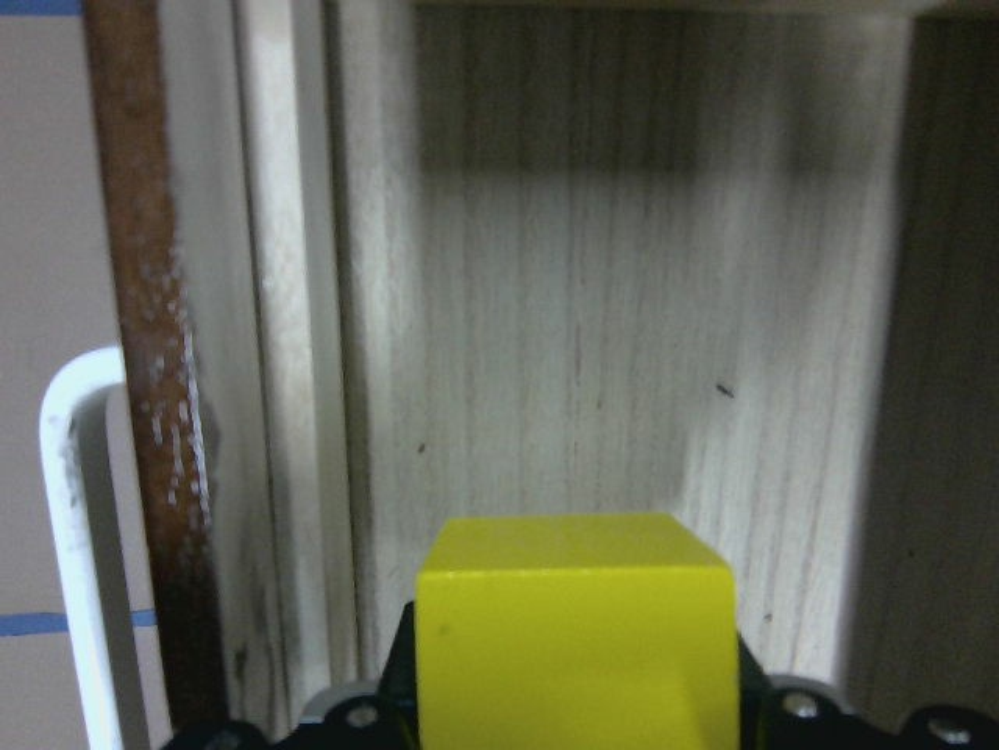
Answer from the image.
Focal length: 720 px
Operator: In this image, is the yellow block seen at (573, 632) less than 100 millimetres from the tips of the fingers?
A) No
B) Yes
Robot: B
